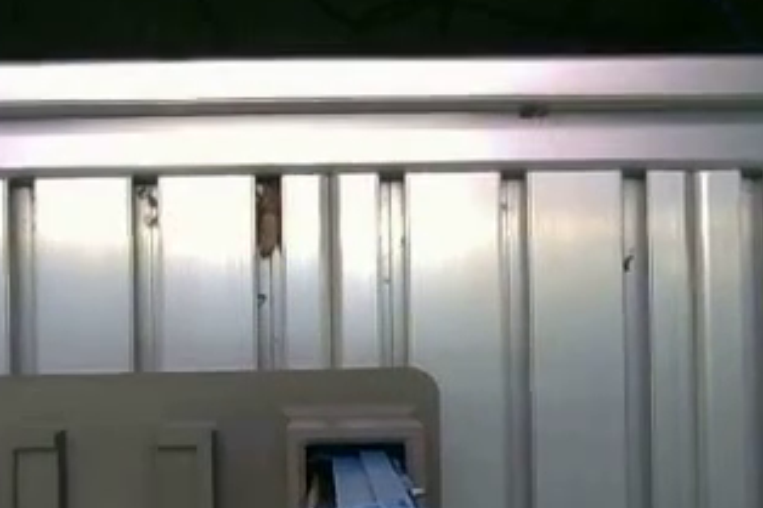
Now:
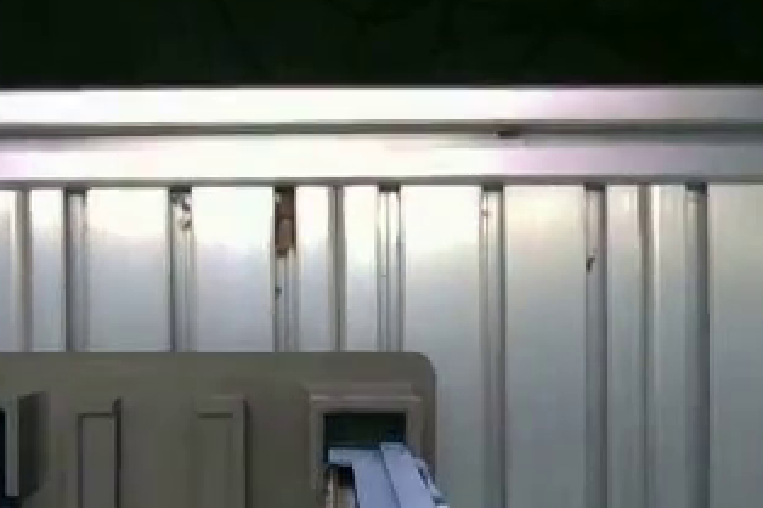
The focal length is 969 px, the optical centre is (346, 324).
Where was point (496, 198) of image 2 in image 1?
[518, 187]
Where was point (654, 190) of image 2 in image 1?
[703, 178]
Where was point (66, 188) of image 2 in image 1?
[11, 179]
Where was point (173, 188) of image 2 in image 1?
[137, 178]
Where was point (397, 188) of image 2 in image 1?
[401, 176]
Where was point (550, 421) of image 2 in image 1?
[584, 451]
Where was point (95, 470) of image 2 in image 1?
out of view
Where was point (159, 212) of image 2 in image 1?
[120, 207]
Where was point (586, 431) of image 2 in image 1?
[627, 462]
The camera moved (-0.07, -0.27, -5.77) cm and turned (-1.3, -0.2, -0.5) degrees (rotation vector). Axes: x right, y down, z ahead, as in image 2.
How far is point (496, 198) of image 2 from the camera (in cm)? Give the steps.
Match in image 1: (518, 187)
Lens distortion: small
Corrected for the turn = (518, 187) rotated by (1.3, 0.2, 0.5) degrees = (523, 166)
Disparity in y = 166 - 198 = -32 px
Pixels from centre = 166 - 324 = -158 px
Depth = (focal length * move down - pixels from centre * move ahead) / disparity = (969 * (-0.27) - (-158) * (-5.77)) / (-32) = (-261.63 - 911.66) / (-32) = -1173.29 / (-32) = 36.7 cm
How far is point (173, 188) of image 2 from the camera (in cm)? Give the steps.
Match in image 1: (137, 178)
Lens distortion: small
Corrected for the turn = (137, 178) rotated by (1.3, 0.2, 0.5) degrees = (141, 154)
Disparity in y = 154 - 188 = -34 px
Pixels from centre = 154 - 324 = -170 px
Depth = (focal length * move down - pixels from centre * move ahead) / disparity = (969 * (-0.27) - (-170) * (-5.77)) / (-34) = (-261.63 - 980.9) / (-34) = -1242.53 / (-34) = 36.5 cm
